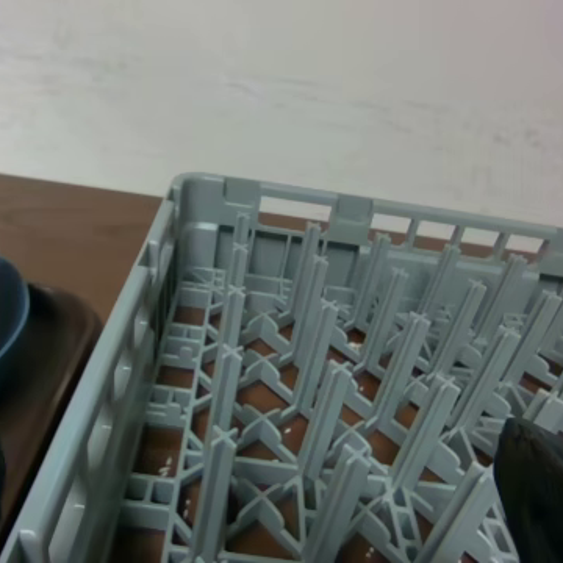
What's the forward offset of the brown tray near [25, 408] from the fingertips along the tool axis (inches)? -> 6.7
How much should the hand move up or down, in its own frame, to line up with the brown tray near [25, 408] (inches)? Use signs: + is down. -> 4.9
